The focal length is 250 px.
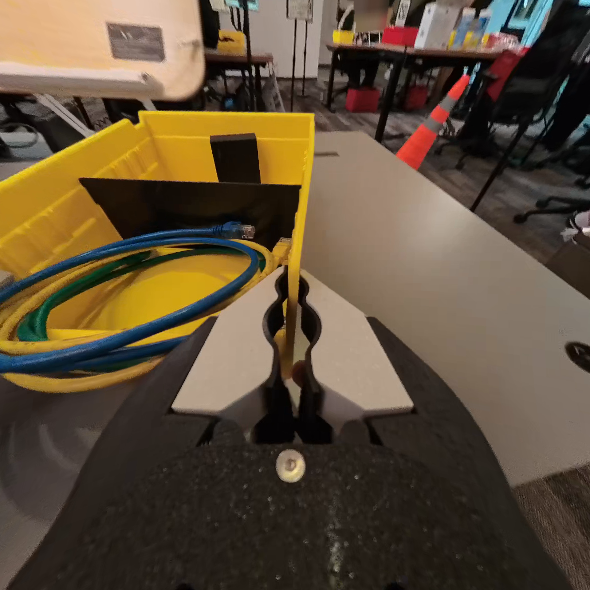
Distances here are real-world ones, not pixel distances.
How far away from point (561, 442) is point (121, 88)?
0.605m

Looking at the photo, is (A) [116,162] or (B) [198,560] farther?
(A) [116,162]

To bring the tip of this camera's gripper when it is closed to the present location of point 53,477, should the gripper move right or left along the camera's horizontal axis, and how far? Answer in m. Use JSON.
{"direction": "left", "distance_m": 0.143}

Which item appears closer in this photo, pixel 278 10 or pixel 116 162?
pixel 116 162

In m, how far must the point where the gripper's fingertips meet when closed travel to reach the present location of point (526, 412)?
0.207

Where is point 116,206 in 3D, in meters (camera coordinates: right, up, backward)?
(-0.172, 0.085, -0.238)

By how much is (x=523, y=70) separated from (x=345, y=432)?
2.966 meters

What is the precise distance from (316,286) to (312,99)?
530.4 cm

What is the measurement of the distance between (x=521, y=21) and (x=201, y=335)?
6865 mm

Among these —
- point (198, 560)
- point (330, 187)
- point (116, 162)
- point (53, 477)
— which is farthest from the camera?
point (330, 187)

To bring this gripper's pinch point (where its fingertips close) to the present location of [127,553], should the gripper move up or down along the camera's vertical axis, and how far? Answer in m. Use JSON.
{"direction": "down", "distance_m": 0.056}

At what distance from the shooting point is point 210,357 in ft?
0.258

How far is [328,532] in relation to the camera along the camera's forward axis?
4.1cm

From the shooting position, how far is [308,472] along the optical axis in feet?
0.160

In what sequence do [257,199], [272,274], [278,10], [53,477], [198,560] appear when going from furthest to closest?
1. [278,10]
2. [257,199]
3. [53,477]
4. [272,274]
5. [198,560]

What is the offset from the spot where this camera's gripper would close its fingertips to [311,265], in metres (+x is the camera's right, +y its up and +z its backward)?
(0.021, 0.020, -0.140)

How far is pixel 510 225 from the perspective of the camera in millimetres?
1701

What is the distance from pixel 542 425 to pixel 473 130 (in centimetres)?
329.8

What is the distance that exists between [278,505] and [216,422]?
0.080 ft

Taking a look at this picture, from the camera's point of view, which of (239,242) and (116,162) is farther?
(116,162)

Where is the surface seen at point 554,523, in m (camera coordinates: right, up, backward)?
(0.686, -0.603, -0.654)

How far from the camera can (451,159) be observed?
8.324 ft

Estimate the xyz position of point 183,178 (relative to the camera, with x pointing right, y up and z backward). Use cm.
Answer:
(-15.7, 16.4, -35.0)

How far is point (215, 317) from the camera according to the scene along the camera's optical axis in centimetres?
9.5

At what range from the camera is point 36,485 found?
144 millimetres

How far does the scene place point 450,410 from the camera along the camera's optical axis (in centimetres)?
6.3

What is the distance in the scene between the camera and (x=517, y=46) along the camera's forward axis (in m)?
2.047
